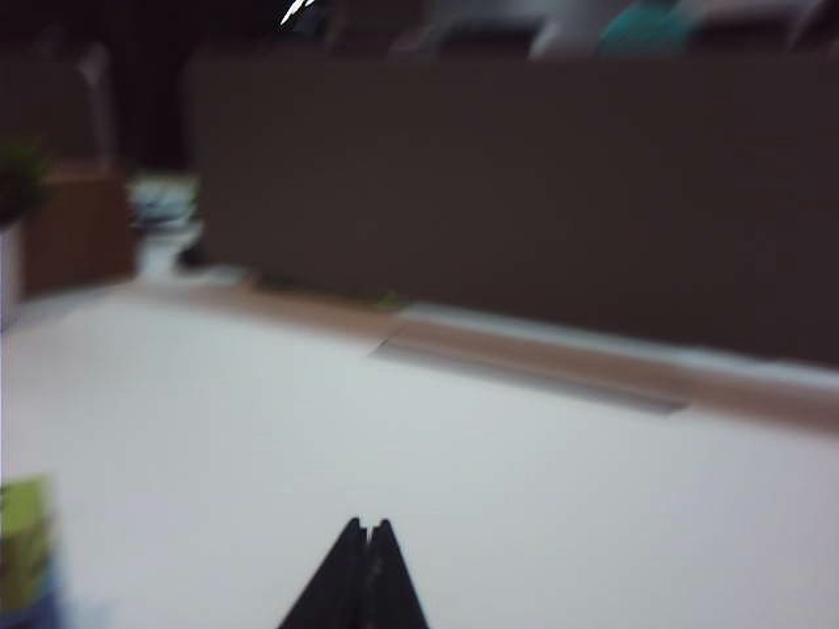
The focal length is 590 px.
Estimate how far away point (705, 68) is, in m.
0.634
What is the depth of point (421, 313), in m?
0.894
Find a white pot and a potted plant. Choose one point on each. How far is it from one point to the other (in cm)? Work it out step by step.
White pot: at (9, 236), depth ≈ 84.1 cm
Potted plant: at (21, 160), depth ≈ 82.4 cm
Gap across the image ≈ 10.6 cm
Depth gap = 84.1 - 82.4 = 1.7 cm
Distance = √(gap across the image² + depth gap²) = √(10.6² + 1.7²) = 10.7 cm
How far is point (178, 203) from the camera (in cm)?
146.5
